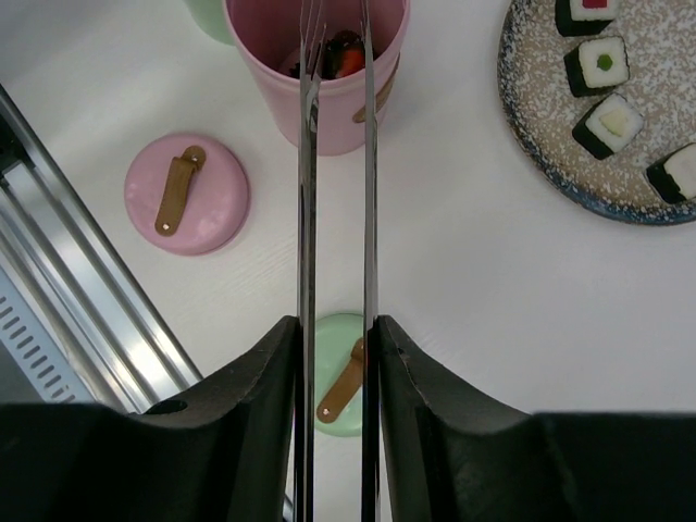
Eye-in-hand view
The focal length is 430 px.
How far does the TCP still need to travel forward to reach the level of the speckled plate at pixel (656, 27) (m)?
Roughly 0.325 m ahead of the tips.
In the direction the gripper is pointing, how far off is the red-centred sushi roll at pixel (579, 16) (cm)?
30.7 cm ahead.
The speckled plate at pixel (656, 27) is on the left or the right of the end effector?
Easy: right.
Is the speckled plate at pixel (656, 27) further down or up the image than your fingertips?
In the image, the speckled plate at pixel (656, 27) appears further up.
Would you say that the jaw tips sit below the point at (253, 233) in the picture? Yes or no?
Yes.
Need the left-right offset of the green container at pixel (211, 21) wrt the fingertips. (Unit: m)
0.111 m to the left.
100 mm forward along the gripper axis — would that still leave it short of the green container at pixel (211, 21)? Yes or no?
yes
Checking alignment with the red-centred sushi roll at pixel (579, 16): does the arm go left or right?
Right.
